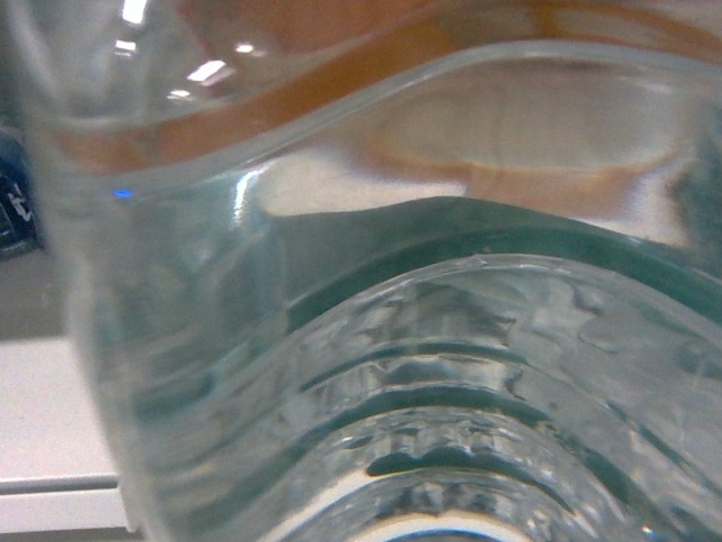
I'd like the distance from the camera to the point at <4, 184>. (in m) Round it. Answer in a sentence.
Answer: Measured from the camera, the point at <4, 184> is 0.51 metres away.
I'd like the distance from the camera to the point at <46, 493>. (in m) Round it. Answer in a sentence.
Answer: Measured from the camera, the point at <46, 493> is 0.34 metres away.
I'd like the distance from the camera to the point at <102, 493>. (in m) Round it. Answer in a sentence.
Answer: Measured from the camera, the point at <102, 493> is 0.33 metres away.
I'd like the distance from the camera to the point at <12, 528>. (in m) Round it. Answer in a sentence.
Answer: Measured from the camera, the point at <12, 528> is 0.34 metres away.
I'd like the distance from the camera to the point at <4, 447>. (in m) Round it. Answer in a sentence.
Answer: Measured from the camera, the point at <4, 447> is 0.37 metres away.
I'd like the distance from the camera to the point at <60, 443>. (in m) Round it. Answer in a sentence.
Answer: Measured from the camera, the point at <60, 443> is 0.36 metres away.
